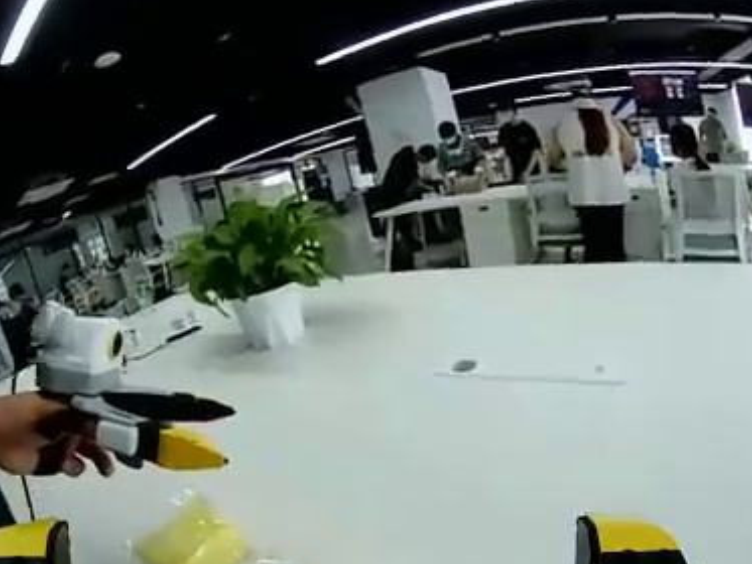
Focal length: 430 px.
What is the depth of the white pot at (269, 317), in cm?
94.6
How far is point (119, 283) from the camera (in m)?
5.633
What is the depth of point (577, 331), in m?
0.623
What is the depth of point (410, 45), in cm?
430.9
